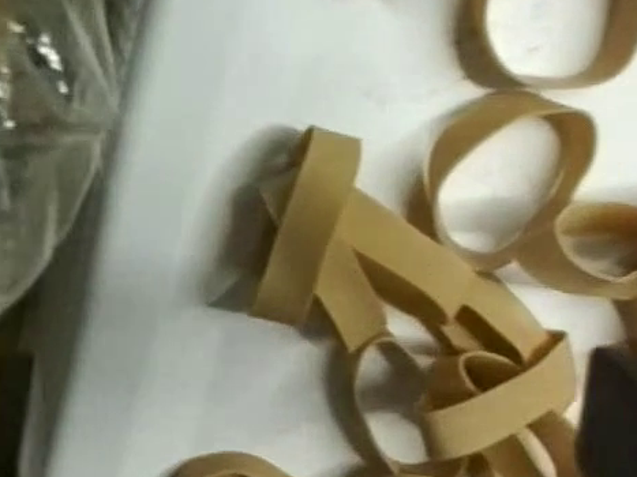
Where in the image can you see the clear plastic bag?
(11, 117)

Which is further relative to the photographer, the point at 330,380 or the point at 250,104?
the point at 330,380

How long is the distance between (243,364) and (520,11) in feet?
0.377

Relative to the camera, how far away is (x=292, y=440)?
0.289 m

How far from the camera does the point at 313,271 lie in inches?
9.70

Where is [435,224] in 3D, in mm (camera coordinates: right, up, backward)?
(29, 3, -266)

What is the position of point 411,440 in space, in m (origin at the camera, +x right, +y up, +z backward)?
(0.026, -0.059, -0.295)

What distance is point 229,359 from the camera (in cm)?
27.6

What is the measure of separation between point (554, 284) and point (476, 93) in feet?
0.179

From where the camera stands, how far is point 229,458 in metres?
0.283

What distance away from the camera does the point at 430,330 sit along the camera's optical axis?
0.912 feet

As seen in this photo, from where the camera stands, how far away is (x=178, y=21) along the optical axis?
0.240m

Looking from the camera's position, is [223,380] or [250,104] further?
[223,380]

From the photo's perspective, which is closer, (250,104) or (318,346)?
(250,104)

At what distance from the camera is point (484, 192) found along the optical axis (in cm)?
27.6

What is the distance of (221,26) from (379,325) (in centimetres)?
8.7

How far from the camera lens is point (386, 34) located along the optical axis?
0.838ft

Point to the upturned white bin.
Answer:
[205,51]
